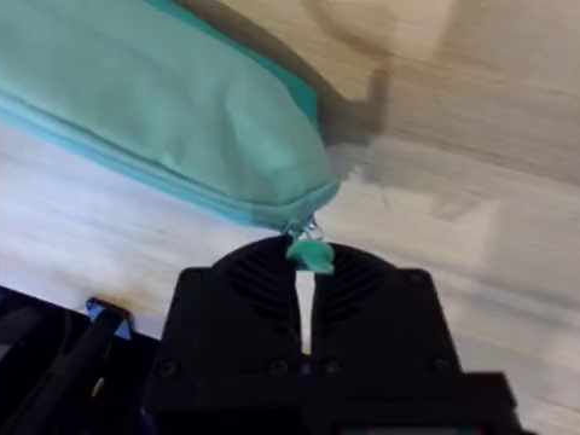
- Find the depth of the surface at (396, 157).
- Maybe 24.3 cm.
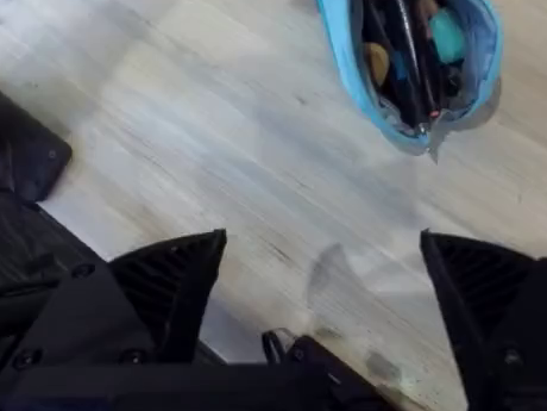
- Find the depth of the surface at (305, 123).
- Maybe 39.4 cm.
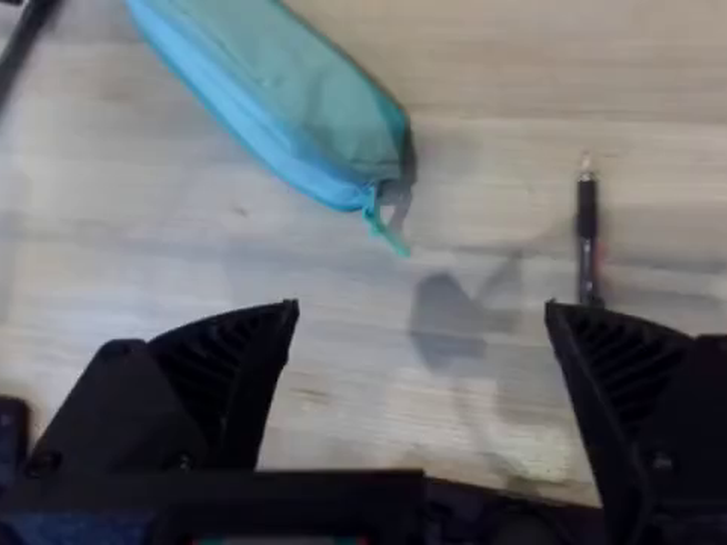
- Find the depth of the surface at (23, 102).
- Maybe 45.9 cm.
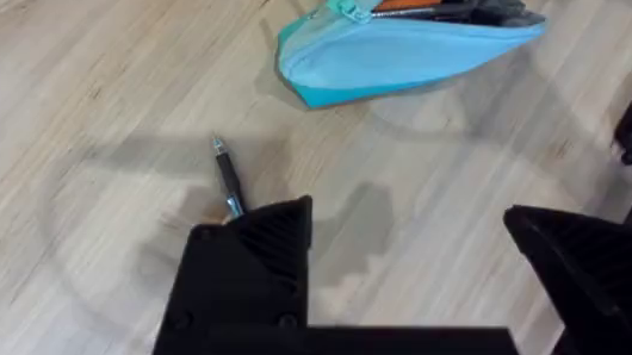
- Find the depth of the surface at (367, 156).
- Maybe 41.7 cm.
